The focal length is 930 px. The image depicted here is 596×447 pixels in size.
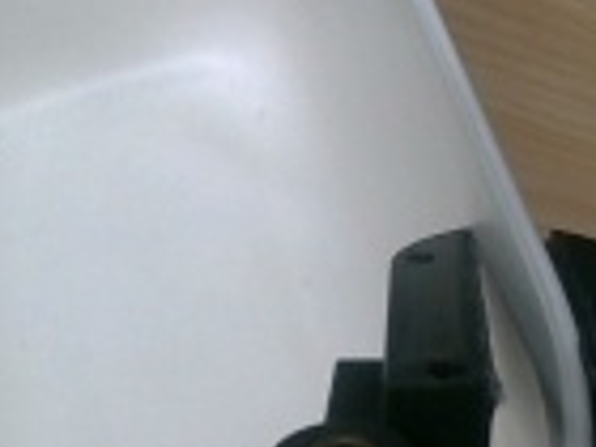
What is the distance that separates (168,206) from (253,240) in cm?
3.0

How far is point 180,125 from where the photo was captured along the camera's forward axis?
0.287 metres

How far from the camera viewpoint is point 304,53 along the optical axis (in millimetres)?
273

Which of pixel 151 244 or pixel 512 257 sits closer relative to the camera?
pixel 512 257

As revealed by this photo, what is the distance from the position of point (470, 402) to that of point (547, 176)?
206 millimetres

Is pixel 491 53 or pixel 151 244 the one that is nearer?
pixel 151 244

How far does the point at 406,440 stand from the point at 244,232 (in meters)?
0.187

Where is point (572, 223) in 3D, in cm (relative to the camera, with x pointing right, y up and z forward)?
(7.9, 0.0, 25.8)

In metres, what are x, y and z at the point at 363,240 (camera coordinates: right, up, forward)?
(0.018, -0.005, 0.240)

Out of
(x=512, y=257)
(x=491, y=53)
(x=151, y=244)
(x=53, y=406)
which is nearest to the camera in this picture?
(x=512, y=257)

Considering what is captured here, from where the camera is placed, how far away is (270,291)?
247 mm

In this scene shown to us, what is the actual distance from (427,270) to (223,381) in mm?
147

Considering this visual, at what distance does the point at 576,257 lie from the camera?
96 mm

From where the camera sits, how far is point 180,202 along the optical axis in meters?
0.271

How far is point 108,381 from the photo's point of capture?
24.5cm

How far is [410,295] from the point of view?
9.2cm

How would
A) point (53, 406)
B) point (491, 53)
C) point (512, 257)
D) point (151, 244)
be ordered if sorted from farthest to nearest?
1. point (491, 53)
2. point (151, 244)
3. point (53, 406)
4. point (512, 257)

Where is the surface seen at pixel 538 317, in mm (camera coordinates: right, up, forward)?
(23, -9, 86)

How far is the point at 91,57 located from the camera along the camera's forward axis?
29.8 cm

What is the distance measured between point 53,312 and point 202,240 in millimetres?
44

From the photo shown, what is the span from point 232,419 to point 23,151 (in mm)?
115

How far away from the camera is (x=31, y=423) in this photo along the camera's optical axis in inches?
9.54

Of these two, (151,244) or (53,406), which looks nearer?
(53,406)
